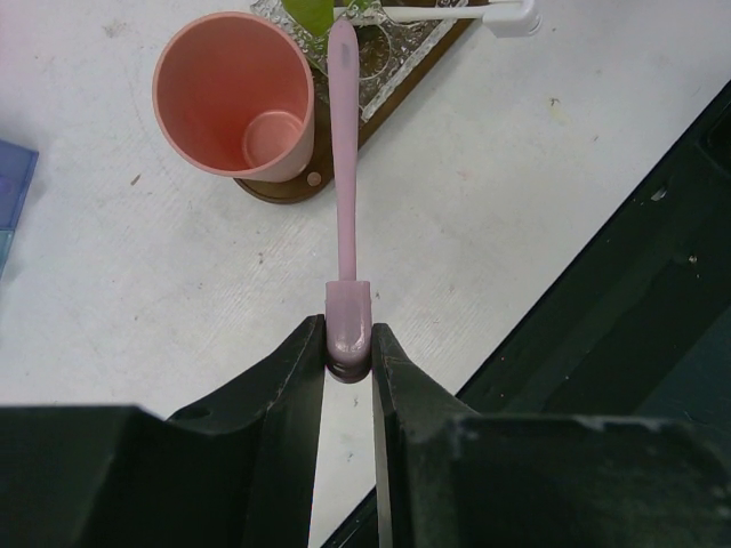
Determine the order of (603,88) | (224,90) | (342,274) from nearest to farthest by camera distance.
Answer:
(342,274) → (224,90) → (603,88)

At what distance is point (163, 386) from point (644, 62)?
518mm

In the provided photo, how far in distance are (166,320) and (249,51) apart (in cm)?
24.7

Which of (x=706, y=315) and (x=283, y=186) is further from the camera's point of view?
(x=706, y=315)

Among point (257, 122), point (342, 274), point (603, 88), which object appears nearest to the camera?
point (342, 274)

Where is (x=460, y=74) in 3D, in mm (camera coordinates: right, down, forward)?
(85, -178, 389)

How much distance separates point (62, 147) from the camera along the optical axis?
0.393 m

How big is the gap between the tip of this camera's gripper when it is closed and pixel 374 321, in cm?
25.8

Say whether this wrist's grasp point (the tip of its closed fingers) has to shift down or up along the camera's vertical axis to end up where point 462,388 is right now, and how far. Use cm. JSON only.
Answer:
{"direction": "down", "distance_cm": 8.4}

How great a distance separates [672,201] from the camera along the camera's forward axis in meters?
0.399

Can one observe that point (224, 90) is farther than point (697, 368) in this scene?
No

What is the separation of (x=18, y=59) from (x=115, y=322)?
0.243 m

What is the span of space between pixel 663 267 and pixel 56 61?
0.568 metres

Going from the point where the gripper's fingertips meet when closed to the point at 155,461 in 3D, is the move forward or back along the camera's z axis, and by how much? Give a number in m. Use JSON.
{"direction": "back", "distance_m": 0.117}

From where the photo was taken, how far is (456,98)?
391 millimetres

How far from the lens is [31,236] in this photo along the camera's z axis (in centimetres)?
39.9

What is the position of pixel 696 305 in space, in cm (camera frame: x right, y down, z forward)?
(30.3, 2.4, 40.4)

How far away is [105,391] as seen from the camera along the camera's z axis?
411 millimetres

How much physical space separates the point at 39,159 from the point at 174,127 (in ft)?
0.757

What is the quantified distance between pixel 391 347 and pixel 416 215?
29.3 cm

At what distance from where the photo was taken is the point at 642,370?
1.342ft

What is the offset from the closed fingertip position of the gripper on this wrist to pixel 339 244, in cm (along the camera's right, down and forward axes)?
(-0.3, -3.0, 1.4)

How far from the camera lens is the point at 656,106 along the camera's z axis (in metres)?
0.391

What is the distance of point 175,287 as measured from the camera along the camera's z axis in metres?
0.403

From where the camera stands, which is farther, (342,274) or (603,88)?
(603,88)

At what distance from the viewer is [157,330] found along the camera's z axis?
40.7 cm

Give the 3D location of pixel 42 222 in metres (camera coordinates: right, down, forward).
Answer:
(-0.287, -0.051, 0.398)
